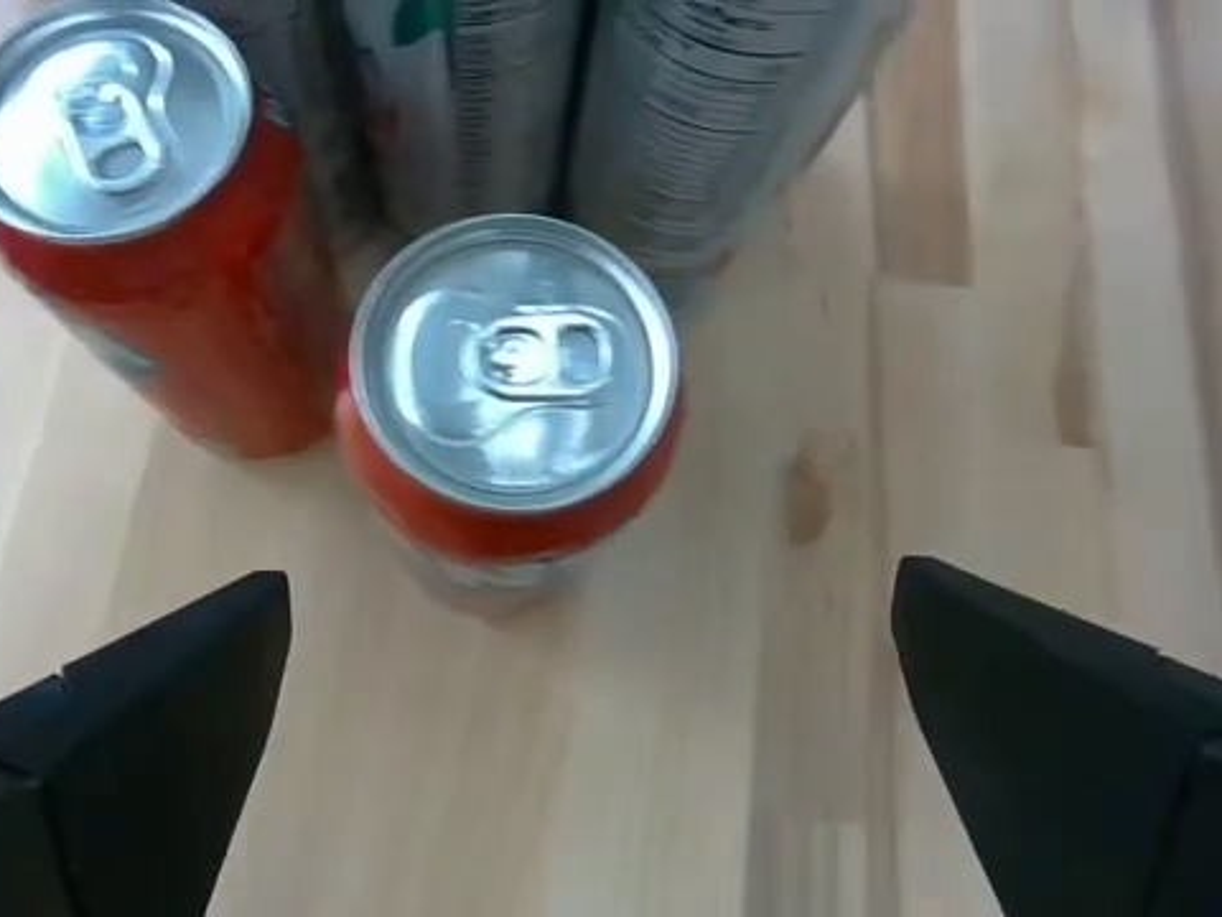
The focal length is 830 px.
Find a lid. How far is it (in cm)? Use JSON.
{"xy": [510, 342], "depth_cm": 14.1}
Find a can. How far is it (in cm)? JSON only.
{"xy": [120, 151], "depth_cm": 15.1}
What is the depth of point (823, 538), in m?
0.304
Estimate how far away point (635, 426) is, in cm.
13.8
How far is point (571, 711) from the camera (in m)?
0.241
